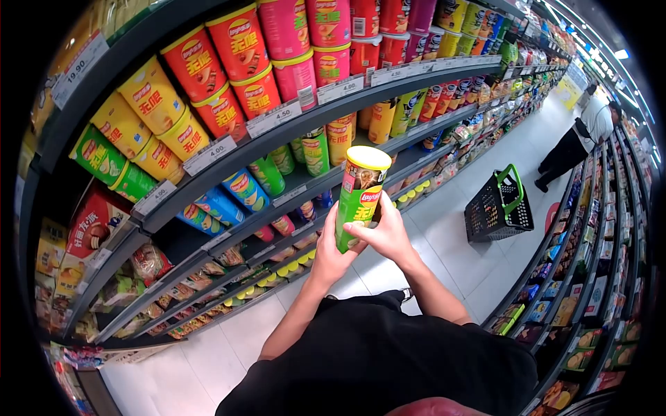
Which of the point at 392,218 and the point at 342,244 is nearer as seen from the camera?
the point at 392,218

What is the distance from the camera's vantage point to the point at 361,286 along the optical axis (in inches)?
57.67

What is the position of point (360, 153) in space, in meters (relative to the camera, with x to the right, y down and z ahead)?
(0.029, -0.094, 0.315)

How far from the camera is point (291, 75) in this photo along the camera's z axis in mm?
278

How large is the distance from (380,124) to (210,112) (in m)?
0.468

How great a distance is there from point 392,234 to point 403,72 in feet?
1.140

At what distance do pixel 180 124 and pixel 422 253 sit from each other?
5.610 ft

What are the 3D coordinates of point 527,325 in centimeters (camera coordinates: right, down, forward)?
(132.0, 78.3, 90.9)

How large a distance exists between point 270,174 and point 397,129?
0.419 m

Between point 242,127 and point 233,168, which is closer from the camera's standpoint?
point 242,127

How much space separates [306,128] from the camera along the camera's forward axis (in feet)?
1.317

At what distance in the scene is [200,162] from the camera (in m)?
0.299

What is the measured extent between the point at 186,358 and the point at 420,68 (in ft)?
7.279

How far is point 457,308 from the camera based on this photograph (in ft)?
1.209

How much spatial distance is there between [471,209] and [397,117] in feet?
4.232

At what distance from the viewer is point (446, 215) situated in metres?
1.640

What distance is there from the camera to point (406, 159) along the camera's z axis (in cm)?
96.5

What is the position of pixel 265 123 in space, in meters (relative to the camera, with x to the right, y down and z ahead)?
(-0.129, -0.156, 0.324)

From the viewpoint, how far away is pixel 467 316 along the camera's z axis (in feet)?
1.206

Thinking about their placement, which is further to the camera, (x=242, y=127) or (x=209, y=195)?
(x=209, y=195)

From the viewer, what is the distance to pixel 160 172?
0.859 feet
